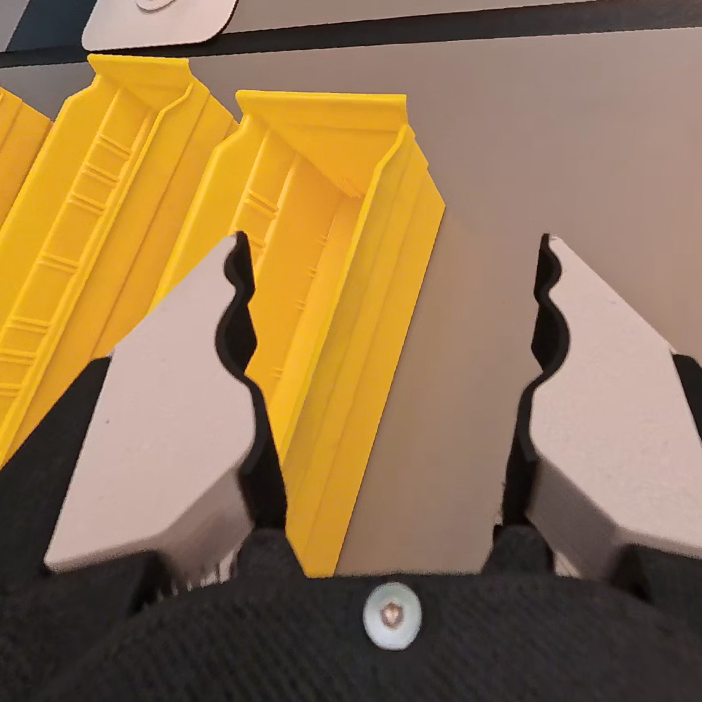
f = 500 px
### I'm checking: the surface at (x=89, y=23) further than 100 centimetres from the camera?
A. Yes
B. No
B

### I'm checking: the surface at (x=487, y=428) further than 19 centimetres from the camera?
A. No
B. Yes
B

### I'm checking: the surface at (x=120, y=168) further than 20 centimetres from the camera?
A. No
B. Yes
B

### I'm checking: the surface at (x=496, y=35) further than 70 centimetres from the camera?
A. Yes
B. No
B

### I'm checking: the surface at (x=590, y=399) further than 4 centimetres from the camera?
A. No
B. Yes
B

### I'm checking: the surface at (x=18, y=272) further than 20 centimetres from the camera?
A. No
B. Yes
B

